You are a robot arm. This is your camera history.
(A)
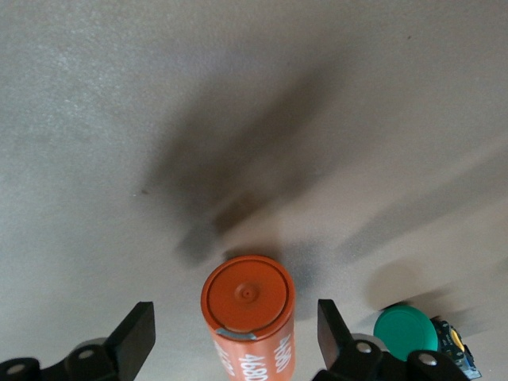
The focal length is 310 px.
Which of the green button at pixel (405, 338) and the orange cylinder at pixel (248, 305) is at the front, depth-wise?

The orange cylinder.

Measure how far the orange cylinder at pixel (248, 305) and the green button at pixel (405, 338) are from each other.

10.8 cm.

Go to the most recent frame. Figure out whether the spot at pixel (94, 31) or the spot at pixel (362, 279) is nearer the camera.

The spot at pixel (94, 31).

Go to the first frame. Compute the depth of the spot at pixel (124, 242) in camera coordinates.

15.4 cm.

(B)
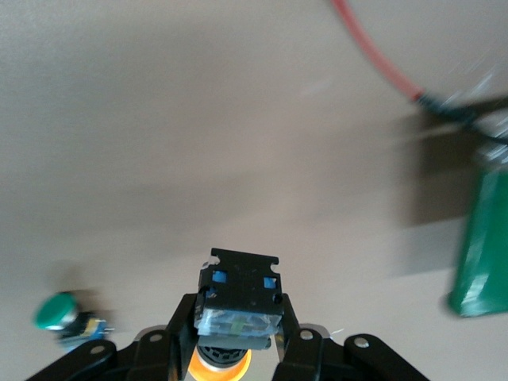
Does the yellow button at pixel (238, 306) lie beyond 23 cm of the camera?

Nope.

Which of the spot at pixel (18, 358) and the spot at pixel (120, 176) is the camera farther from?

The spot at pixel (18, 358).

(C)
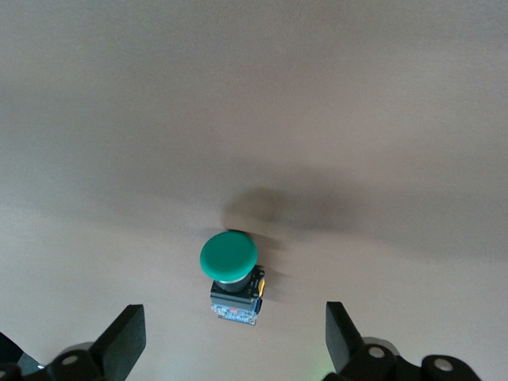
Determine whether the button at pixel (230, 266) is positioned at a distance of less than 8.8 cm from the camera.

Nope.

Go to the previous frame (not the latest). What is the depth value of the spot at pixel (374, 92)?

22.5 cm.

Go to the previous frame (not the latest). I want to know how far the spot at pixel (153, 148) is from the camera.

24.0 cm.

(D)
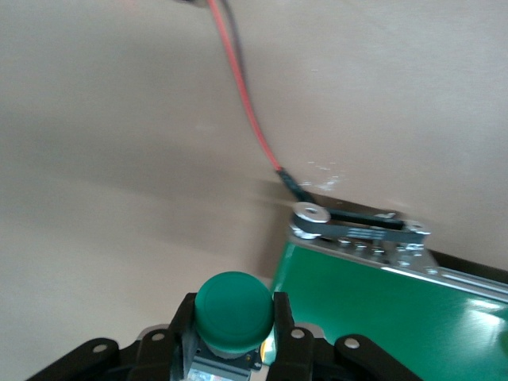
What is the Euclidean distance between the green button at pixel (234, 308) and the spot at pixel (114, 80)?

23.4 cm.

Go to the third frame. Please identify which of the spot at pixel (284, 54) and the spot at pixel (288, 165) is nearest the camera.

The spot at pixel (284, 54).

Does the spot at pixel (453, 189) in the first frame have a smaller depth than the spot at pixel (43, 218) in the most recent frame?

Yep.

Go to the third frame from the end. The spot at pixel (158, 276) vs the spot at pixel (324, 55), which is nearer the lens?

The spot at pixel (324, 55).

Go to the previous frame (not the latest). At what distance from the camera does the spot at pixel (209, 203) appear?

20.6 cm.

